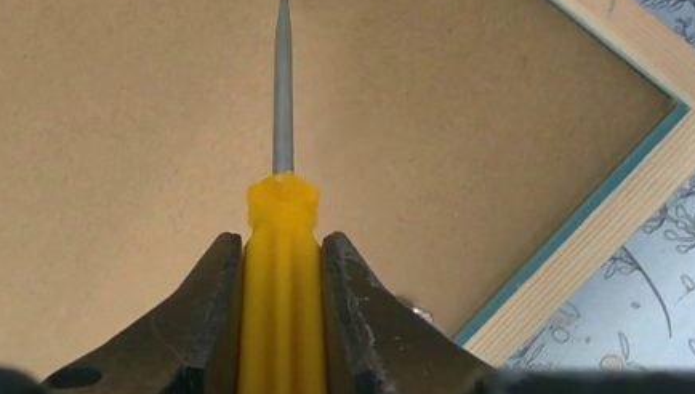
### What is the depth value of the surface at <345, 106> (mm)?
approximately 243 mm

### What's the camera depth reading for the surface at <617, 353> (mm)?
approximately 272 mm

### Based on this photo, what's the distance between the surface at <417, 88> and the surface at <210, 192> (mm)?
approximately 85 mm

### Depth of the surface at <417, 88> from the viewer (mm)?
approximately 240 mm

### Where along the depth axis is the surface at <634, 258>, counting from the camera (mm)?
approximately 262 mm

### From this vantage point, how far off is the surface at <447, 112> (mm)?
approximately 242 mm

